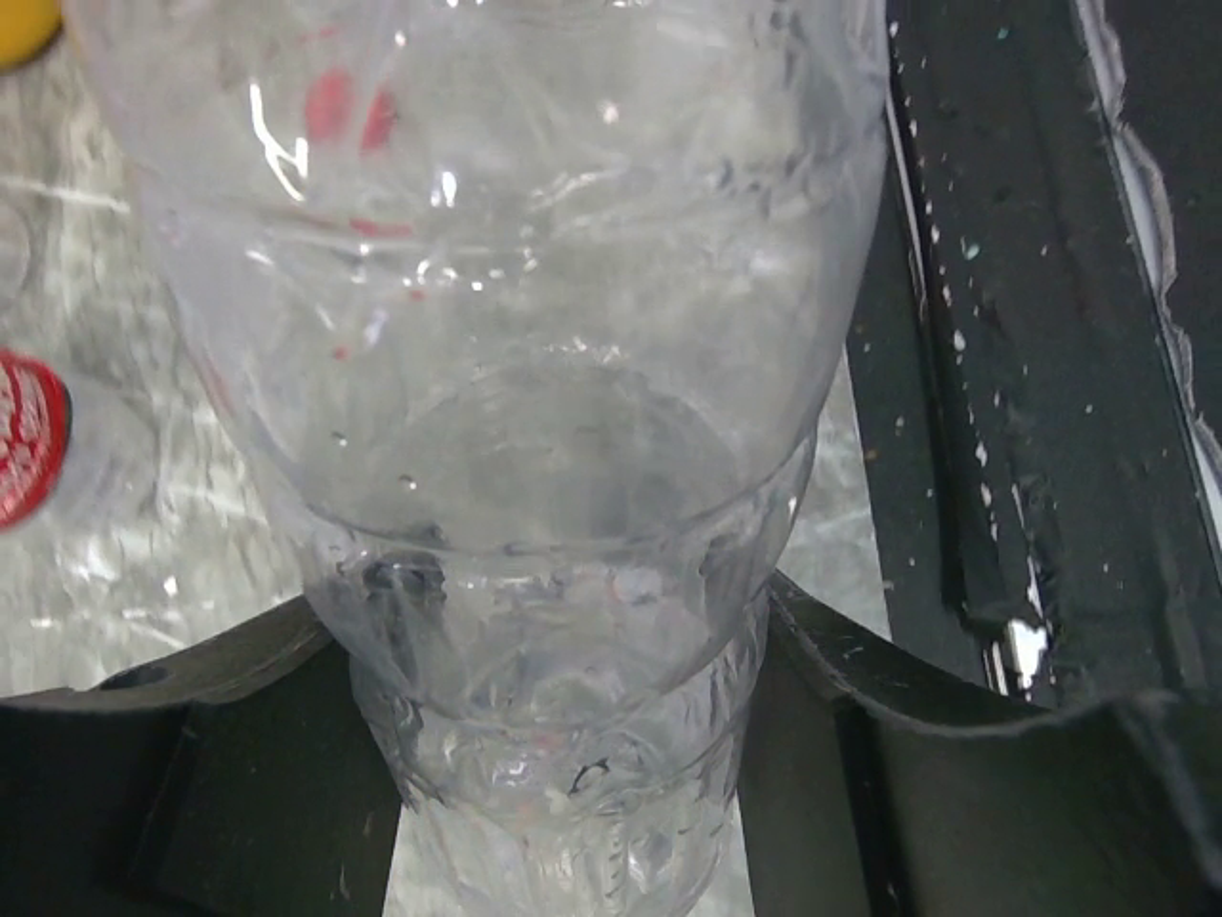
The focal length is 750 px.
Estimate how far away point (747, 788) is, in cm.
11.5
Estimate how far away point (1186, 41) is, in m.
0.25
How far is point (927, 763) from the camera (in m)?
0.06
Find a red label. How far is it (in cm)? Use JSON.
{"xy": [31, 390], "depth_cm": 23.4}
